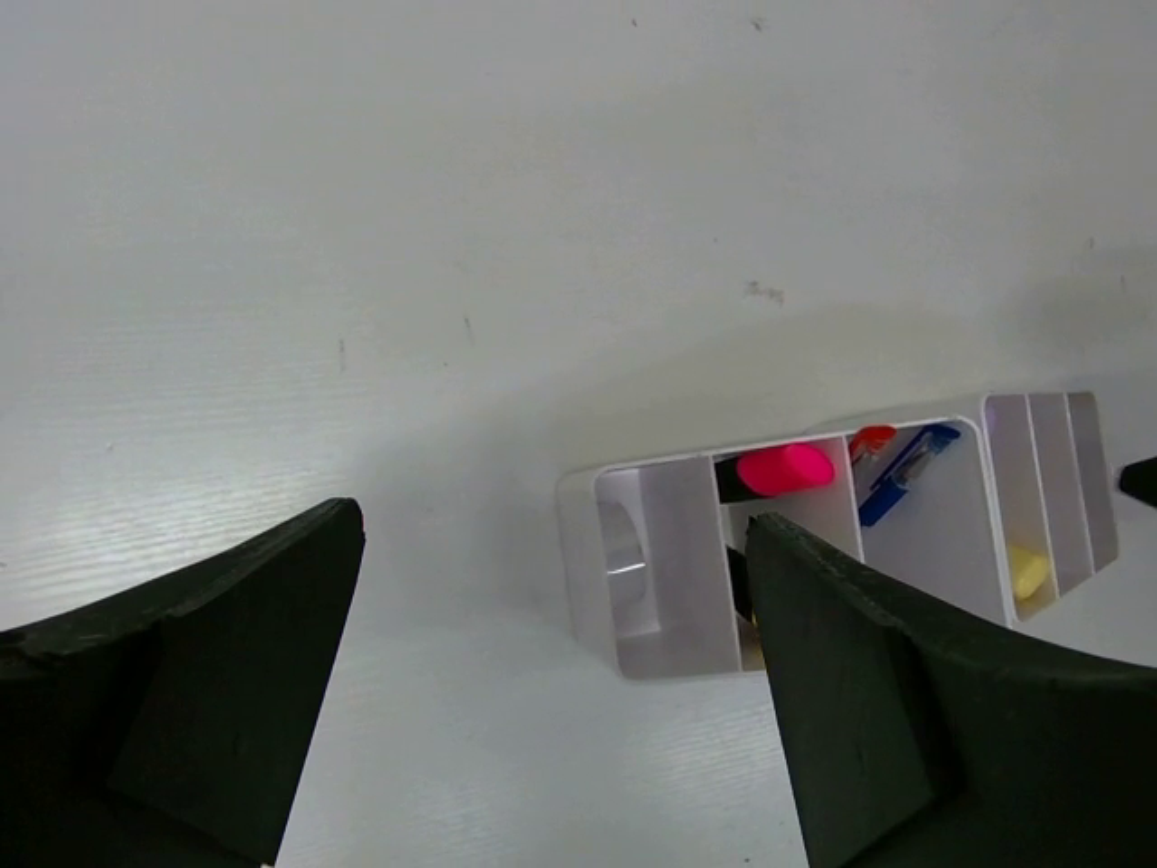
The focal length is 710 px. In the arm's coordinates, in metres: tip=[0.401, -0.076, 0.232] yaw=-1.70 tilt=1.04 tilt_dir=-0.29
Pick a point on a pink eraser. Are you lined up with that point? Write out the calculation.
Pink eraser: pixel (772, 471)
Where the gripper would land if lowered straight down: (452, 530)
Error right in the image ≈ 0.123 m
Error up in the image ≈ 0.025 m
Image right, in the arm's axes = (cos(yaw), sin(yaw)) = (cos(-1.70), sin(-1.70)) = (-0.129, -0.992)
Image up, in the arm's axes = (-sin(yaw), cos(yaw)) = (0.992, -0.129)
Move = error right × image right + error up × image up = 0.123 × (-0.129, -0.992) + 0.025 × (0.992, -0.129) = (0.009, -0.125) m
New position = tip + move = (0.401, -0.076) + (0.009, -0.125) = (0.410, -0.201) m
Distance to move = √(0.009² + (-0.125)²) = 0.125 m
Lined up (within 0.02 m)? 0.125 ≥ 0.02, so no
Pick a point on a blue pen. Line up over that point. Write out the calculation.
Blue pen: pixel (933, 438)
Where the gripper would land if lowered straight down: (452, 530)
Error right in the image ≈ 0.185 m
Error up in the image ≈ 0.039 m
Image right, in the arm's axes = (cos(yaw), sin(yaw)) = (cos(-1.70), sin(-1.70)) = (-0.129, -0.992)
Image up, in the arm's axes = (-sin(yaw), cos(yaw)) = (0.992, -0.129)
Move = error right × image right + error up × image up = 0.185 × (-0.129, -0.992) + 0.039 × (0.992, -0.129) = (0.015, -0.189) m
New position = tip + move = (0.401, -0.076) + (0.015, -0.189) = (0.416, -0.265) m
Distance to move = √(0.015² + (-0.189)²) = 0.190 m
Already lined up (within 0.02 m)? 0.190 ≥ 0.02, so no
